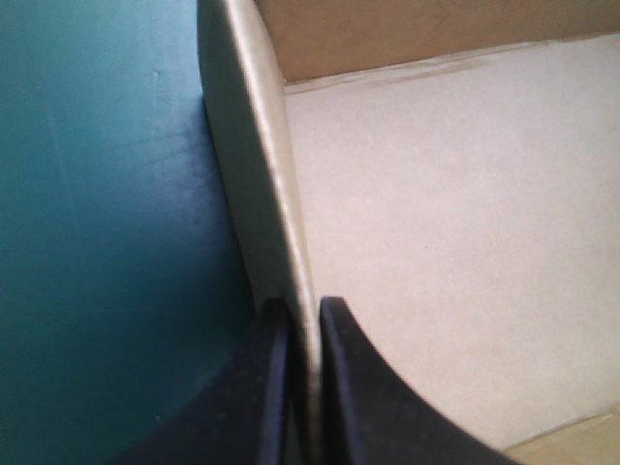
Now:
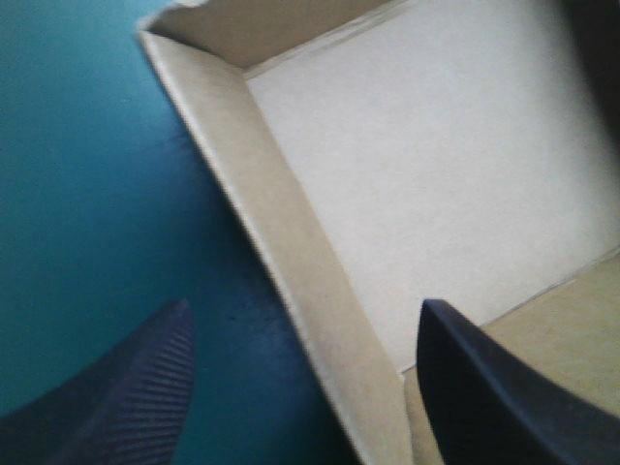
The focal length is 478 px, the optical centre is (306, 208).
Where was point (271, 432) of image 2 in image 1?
out of view
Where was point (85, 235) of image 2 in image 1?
[32, 221]
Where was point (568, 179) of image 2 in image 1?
out of view
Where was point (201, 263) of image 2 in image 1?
[187, 280]
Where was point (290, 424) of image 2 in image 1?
out of view
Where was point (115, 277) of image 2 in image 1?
[65, 284]
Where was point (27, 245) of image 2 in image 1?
out of view
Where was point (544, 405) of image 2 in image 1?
on the gripper
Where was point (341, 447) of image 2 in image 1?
out of view
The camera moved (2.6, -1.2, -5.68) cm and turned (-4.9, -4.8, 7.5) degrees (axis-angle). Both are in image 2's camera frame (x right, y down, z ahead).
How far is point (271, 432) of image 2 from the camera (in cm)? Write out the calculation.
Same point in image 1: out of view, so can't triangulate
Estimated depth ≈ 25.4 cm
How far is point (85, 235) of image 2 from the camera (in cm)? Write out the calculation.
Same point in image 1: (32, 221)
Lens distortion: small
With the camera's turn undone = (32, 221) rotated by (4.9, 4.8, -7.5) degrees = (84, 212)
Shift in y = 212 − 235 = -23 px
Pixels from centre = 212 − 208 = 4 px
Depth = (focal length × move down − pixels from centre × move ahead) ÷ shift = (478 × (-1.2) − 4 × (-5.68)) ÷ (-23) = (-573.6 − (-22.72)) ÷ (-23) = -550.88 ÷ (-23) = 24.0 cm
